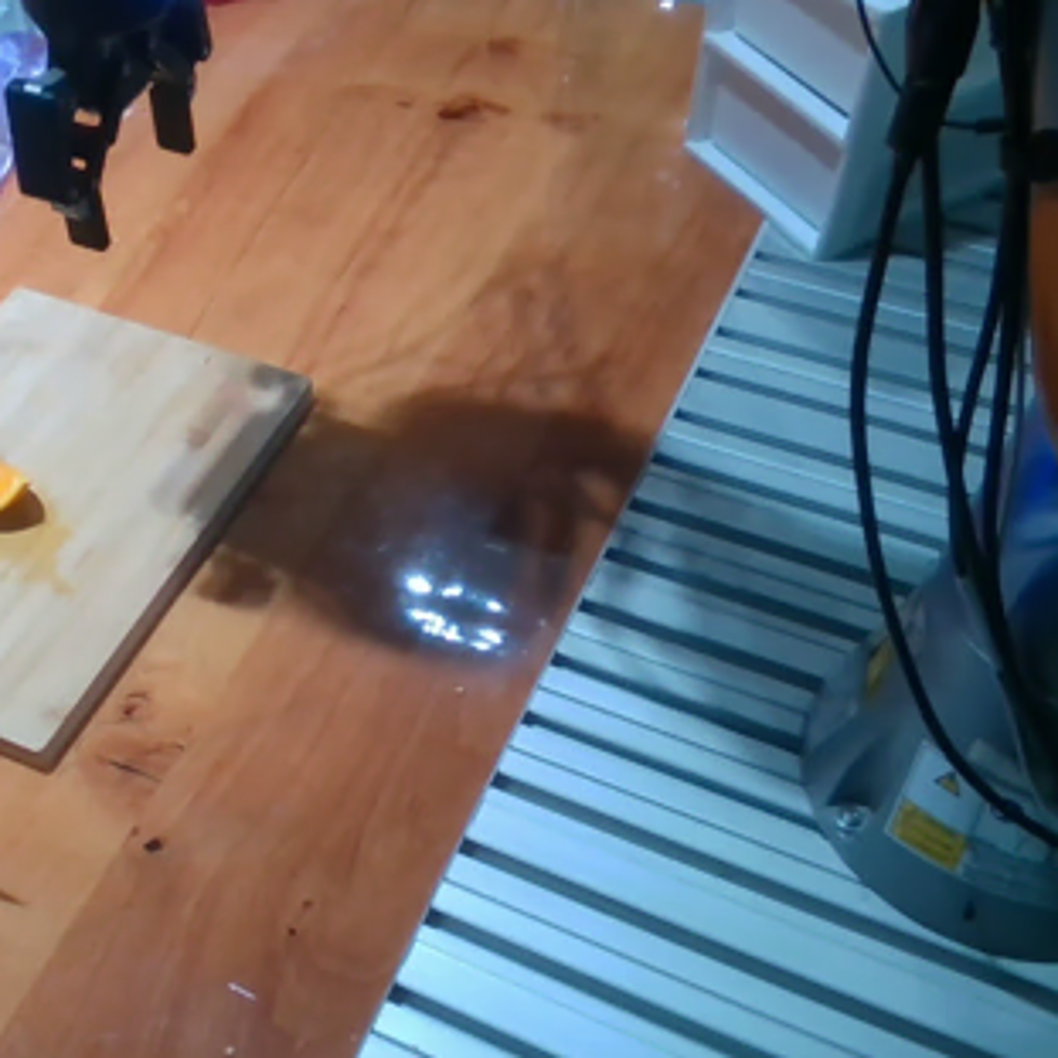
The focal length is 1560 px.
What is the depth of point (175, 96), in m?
0.837
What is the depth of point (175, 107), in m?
0.842
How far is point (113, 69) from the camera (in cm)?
75.7
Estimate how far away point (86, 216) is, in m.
0.790
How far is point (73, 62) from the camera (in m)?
0.739
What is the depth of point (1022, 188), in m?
0.517
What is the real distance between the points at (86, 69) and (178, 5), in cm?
8.8
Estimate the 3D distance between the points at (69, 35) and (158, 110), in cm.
12.3
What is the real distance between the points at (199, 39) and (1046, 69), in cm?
45.7
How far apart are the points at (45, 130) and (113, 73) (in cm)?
5.0
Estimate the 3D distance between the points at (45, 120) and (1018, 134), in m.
0.423
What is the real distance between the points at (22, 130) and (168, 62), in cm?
9.7
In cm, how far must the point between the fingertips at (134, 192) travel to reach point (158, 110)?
4.9
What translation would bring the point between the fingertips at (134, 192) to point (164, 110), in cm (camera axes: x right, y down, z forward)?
1.6, -4.6, 0.8
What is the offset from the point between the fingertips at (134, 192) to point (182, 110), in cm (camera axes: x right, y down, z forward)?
2.5, -4.4, 0.2
